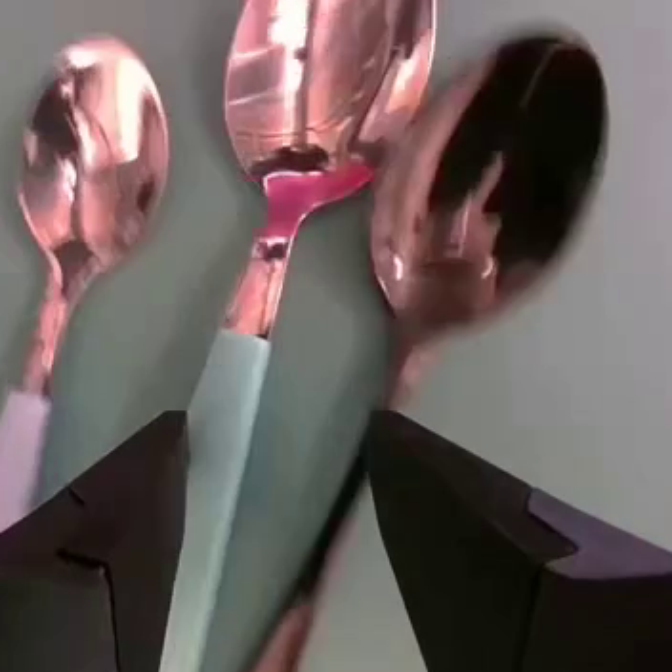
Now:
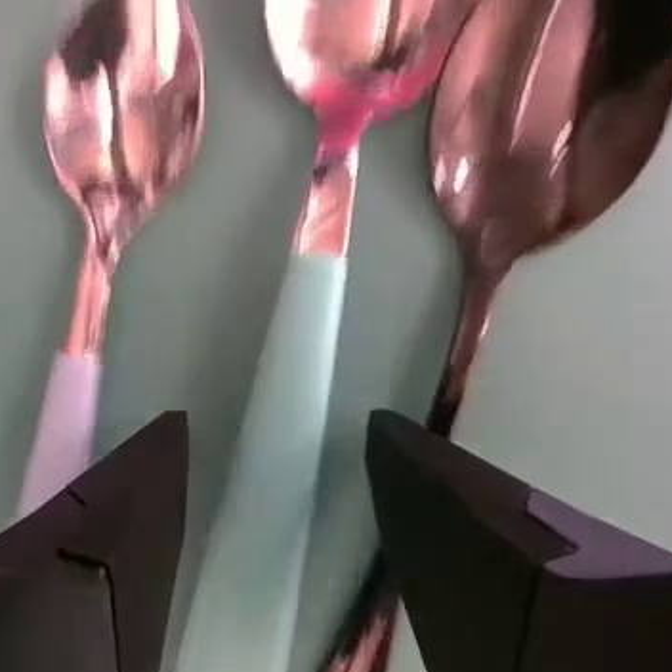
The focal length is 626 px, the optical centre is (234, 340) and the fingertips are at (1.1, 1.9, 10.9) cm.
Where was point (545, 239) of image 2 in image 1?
[468, 317]
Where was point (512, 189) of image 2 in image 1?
[433, 275]
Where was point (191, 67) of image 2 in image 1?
[154, 153]
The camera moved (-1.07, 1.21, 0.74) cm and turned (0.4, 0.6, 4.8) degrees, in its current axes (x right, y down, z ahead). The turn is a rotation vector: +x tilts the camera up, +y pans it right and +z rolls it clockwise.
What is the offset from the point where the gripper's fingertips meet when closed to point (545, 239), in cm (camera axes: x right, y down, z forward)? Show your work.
In image 1: (468, 317)
Lens distortion: small
Corrected for the turn = (468, 317) rotated by (-0.4, -0.6, -4.8) degrees = (458, 302)
Shift in x = 458 - 545 = -87 px
Pixels from centre = 458 - 234 = 224 px
Depth = (focal length * move right - pixels from centre * move ahead) / shift = (626 * (-1.07) - 224 * 0.74) / (-87) = (-669.82 - 165.76) / (-87) = -835.58 / (-87) = 9.6 cm
Right of the camera = (x - centre x) * depth / focal length = (545 - 234) * 9.6 / 626 = 4.8 cm
Down from the camera = (y - centre y) * depth / focal length = (239 - 340) * 9.6 / 626 = -1.5 cm
Offset = (right, down, depth) - fingertips = (4.8, -1.5, 9.6) - (1.1, 1.9, 10.9) = (3.7, -3.4, -1.3) cm
If I closed now, would that point be between the fingertips? no
